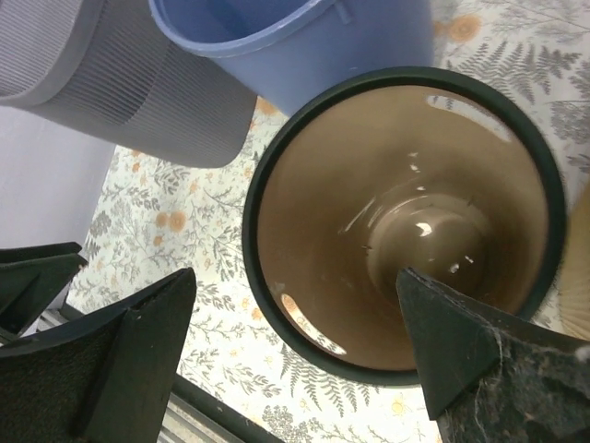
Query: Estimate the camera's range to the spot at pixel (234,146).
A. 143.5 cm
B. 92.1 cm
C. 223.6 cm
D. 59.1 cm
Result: D
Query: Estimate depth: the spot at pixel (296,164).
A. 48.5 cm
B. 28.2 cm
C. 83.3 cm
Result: B
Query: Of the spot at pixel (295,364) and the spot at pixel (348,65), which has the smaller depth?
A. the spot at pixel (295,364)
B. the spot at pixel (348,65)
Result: B
